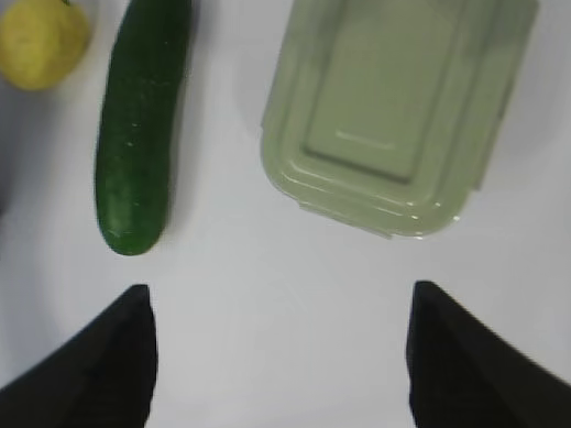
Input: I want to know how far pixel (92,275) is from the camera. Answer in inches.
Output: 14.8 in or so.
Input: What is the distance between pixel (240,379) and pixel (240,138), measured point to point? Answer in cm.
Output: Approximately 15.1 cm.
